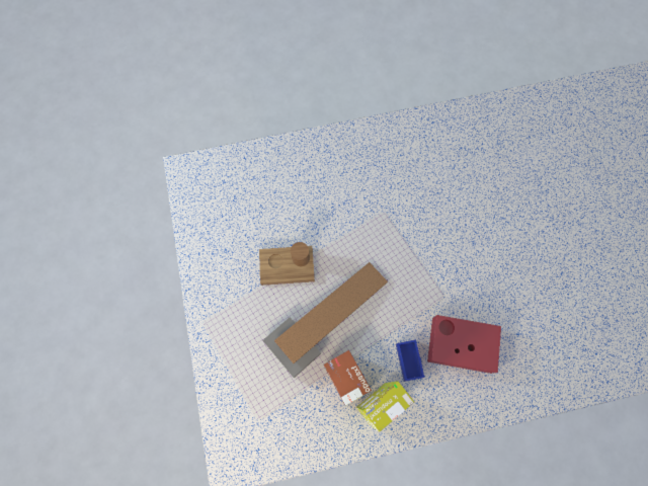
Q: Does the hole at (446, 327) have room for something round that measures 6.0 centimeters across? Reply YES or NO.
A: NO.
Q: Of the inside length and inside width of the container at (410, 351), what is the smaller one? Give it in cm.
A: Roughly 2.8 centimeters.
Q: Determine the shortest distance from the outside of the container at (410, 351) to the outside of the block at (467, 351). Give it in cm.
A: Roughly 1.5 centimeters.
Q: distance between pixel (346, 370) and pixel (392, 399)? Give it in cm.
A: Roughly 13.6 centimeters.
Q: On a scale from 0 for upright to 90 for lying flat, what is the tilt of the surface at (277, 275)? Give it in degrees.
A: Roughly 90°.
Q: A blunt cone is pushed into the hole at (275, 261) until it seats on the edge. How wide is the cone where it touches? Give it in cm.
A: Roughly 2.9 centimeters.
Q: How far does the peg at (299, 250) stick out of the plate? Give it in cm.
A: Roughly 5.2 centimeters.
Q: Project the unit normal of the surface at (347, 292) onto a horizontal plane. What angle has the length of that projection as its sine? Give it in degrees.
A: Roughly 10°.
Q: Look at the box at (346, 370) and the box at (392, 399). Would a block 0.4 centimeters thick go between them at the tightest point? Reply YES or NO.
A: YES.
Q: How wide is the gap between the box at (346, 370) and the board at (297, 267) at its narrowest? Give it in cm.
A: Roughly 14.8 centimeters.
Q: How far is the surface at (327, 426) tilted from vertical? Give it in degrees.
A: Roughly 90°.
